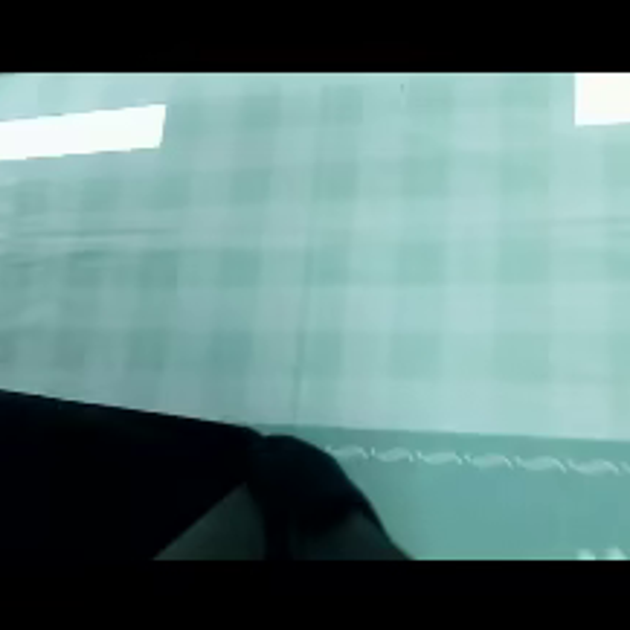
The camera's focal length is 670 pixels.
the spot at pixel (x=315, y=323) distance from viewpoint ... 55 cm.
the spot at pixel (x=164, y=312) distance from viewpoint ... 59 cm.
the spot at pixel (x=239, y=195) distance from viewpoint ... 60 cm.
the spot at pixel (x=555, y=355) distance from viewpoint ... 50 cm.
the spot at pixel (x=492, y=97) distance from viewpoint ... 57 cm.
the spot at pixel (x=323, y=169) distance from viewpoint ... 59 cm.
